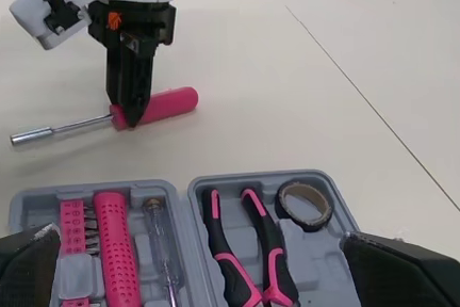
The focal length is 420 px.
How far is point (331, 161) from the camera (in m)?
0.375
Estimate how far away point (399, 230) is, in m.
0.334
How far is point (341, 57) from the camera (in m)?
0.490
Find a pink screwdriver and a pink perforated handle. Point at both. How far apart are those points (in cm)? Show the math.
Pink screwdriver: at (179, 101), depth ≈ 38.4 cm
Pink perforated handle: at (120, 275), depth ≈ 26.5 cm
Gap in the image plane ≈ 14.7 cm
Depth gap = 38.4 - 26.5 = 11.9 cm
Straight-line distance = sqrt(gap in the image plane^2 + depth gap^2) = sqrt(14.7^2 + 11.9^2) = 18.9 cm
